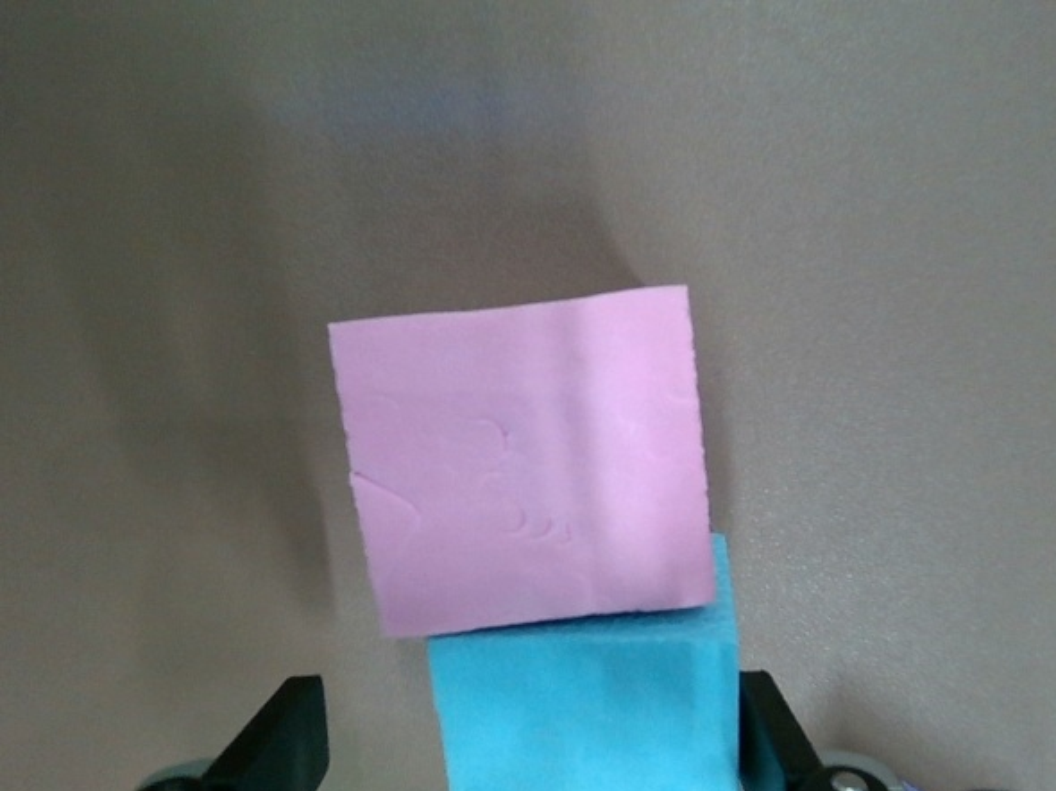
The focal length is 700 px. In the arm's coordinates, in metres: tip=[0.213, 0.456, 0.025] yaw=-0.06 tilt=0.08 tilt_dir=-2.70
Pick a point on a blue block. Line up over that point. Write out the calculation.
Blue block: at (591, 741)
Going straight down, the gripper lands at: (531, 684)
Error right in the picture ≈ 0.015 m
Error up in the picture ≈ 0.005 m (measured in the arm's xy plane; from this camera angle, the point appears below the landing spot)
Picture right, in the arm's axes = (cos(yaw), sin(yaw)) = (cos(-0.06), sin(-0.06)) = (0.998, -0.060)
Picture up, in the arm's axes = (-sin(yaw), cos(yaw)) = (0.060, 0.998)
Move = error right × picture right + error up × picture up = 0.015 × (0.998, -0.060) + 0.005 × (0.060, 0.998) = (0.015, 0.004) m
New position = tip + move = (0.213, 0.456) + (0.015, 0.004) = (0.228, 0.460) m
Length of the move = √(0.015² + 0.004²) = 0.016 m
Lined up already (within 0.02 m)? 0.016 < 0.02, so yes
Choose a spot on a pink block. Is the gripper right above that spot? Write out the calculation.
Pink block: at (527, 446)
Going straight down, the gripper lands at: (531, 684)
Error right in the picture ≈ 0.004 m
Error up in the picture ≈ 0.062 m
Picture right, in the arm's axes = (cos(yaw), sin(yaw)) = (cos(-0.06), sin(-0.06)) = (0.998, -0.060)
Picture up, in the arm's axes = (-sin(yaw), cos(yaw)) = (0.060, 0.998)
Move = error right × picture right + error up × picture up = 0.004 × (0.998, -0.060) + 0.062 × (0.060, 0.998) = (0.008, 0.062) m
New position = tip + move = (0.213, 0.456) + (0.008, 0.062) = (0.221, 0.518) m
Length of the move = √(0.008² + 0.062²) = 0.063 m
Lined up (within 0.02 m)? 0.063 ≥ 0.02, so no
